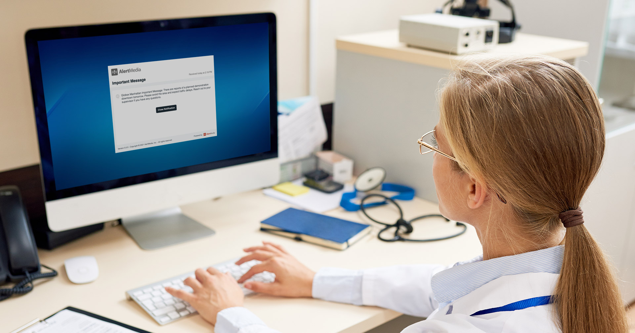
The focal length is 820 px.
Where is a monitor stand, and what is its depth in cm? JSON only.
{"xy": [164, 228], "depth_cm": 171.6}
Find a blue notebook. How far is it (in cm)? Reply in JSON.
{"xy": [315, 228], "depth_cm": 169.7}
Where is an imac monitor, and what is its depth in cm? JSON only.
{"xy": [153, 120], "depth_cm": 159.2}
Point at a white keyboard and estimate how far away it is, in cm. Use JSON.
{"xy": [179, 306], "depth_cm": 146.0}
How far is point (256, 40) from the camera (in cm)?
168.2
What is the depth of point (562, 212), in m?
1.23
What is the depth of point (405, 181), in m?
1.91
